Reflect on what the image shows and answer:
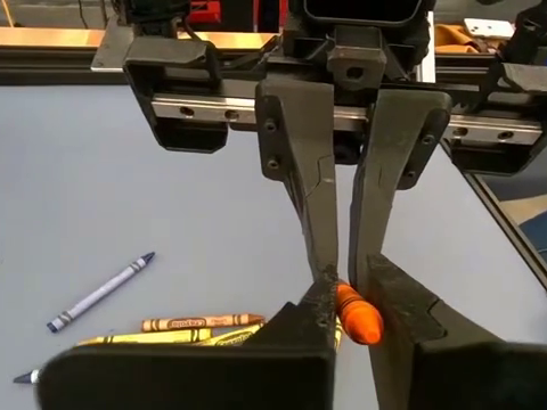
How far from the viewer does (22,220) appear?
34.9 cm

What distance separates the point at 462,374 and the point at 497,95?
5.44 inches

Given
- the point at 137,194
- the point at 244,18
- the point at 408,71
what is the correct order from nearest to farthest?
the point at 408,71 → the point at 137,194 → the point at 244,18

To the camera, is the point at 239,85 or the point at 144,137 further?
the point at 144,137

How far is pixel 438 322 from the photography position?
0.063 m

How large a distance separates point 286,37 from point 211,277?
0.221m

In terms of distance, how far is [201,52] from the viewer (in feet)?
0.480

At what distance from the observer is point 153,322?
283 millimetres

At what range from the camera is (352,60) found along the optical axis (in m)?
0.135

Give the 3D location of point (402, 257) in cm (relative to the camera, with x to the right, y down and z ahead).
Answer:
(12.3, 5.0, 34.3)

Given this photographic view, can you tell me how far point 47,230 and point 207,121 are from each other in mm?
244

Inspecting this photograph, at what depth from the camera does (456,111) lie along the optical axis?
15.4 cm

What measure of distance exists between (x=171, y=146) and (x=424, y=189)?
317mm

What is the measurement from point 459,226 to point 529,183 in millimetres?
810

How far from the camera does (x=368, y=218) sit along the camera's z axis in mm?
129

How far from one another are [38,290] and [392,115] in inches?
11.84

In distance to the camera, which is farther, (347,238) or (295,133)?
(347,238)

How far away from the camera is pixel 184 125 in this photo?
0.607 feet

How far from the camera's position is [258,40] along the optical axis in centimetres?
62.9

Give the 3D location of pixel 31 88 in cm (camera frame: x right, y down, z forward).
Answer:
(-31.0, -15.0, 49.5)

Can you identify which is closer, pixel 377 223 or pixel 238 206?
pixel 377 223

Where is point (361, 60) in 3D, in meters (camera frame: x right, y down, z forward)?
(0.033, -0.053, 0.135)

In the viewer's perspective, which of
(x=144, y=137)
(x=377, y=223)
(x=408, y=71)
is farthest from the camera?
(x=144, y=137)
